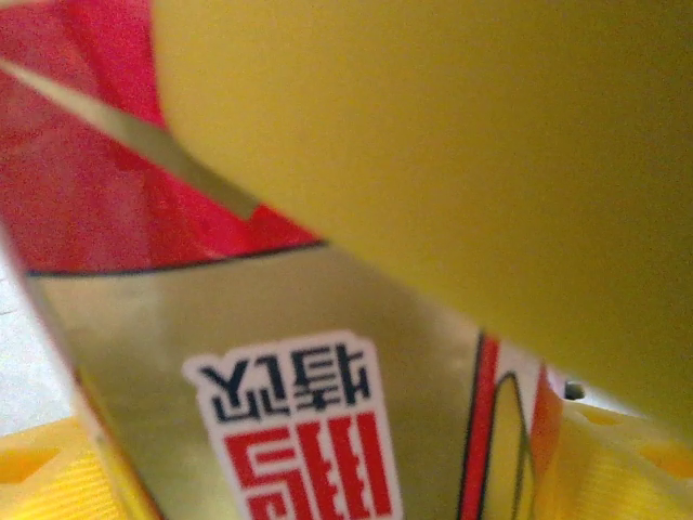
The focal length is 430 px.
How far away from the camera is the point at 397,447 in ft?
0.23

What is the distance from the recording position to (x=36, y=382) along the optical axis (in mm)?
214

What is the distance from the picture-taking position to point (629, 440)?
70 millimetres

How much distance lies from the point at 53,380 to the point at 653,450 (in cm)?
25.3

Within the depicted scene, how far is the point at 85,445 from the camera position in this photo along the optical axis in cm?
6.9

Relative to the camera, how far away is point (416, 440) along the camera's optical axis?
0.07m

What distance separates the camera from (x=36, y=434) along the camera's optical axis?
0.240ft

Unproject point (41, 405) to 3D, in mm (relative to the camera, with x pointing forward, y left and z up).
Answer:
(212, 151, -73)

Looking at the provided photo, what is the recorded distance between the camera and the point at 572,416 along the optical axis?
7.9cm

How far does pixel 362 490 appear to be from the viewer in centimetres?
7.1

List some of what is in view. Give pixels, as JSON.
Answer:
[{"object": "gold-and-red label", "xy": [303, 432]}]

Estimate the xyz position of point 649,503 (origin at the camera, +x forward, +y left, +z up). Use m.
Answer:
(0.057, -0.042, -0.033)
